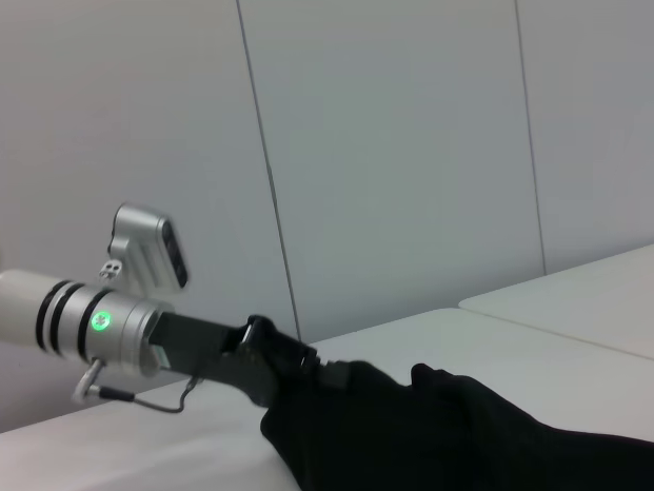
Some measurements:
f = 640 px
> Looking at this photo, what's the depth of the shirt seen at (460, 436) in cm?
41.4
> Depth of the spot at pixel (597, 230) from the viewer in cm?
102.3
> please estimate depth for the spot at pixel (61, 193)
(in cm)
74.9
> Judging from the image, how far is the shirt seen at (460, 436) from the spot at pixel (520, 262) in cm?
61.4
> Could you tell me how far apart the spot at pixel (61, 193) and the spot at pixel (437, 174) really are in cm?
49.7
